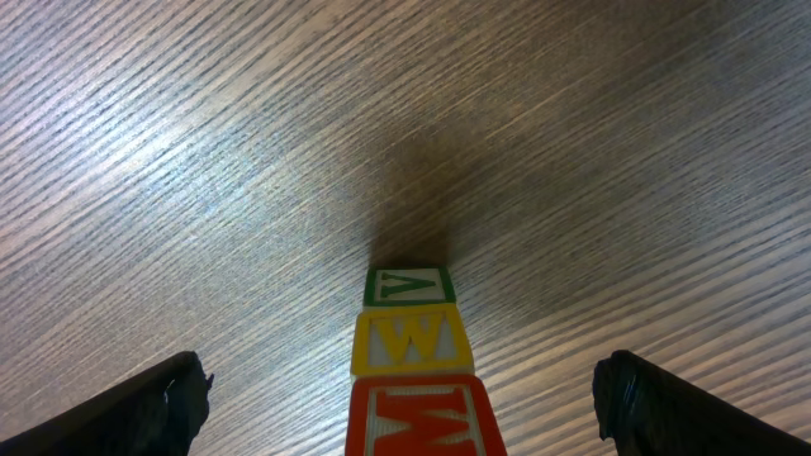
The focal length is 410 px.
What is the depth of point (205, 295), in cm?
15.7
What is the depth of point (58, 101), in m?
0.13
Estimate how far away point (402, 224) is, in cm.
14.9
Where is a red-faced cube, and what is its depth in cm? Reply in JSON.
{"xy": [418, 416], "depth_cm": 8.6}
